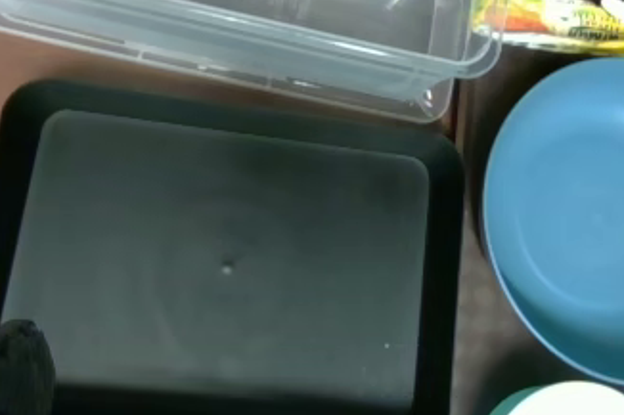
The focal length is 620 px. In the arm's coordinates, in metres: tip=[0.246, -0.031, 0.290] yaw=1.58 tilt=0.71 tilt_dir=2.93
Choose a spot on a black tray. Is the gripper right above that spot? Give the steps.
Black tray: at (217, 241)
Where the gripper would land: (243, 295)
Offset right in the image ≈ -0.018 m
Offset up in the image ≈ 0.031 m
Image right, in the arm's axes = (cos(yaw), sin(yaw)) = (cos(1.58), sin(1.58)) = (-0.009, 1.000)
Image up, in the arm's axes = (-sin(yaw), cos(yaw)) = (-1.000, -0.009)
Move = offset right × image right + offset up × image up = -0.018 × (-0.009, 1.000) + 0.031 × (-1.000, -0.009) = (-0.031, -0.018) m
Goal = tip + move = (0.246, -0.031) + (-0.031, -0.018) = (0.215, -0.049) m
Distance to move = √((-0.031)² + (-0.018)²) = 0.036 m
Lined up (within 0.02 m)? 0.036 ≥ 0.02, so no
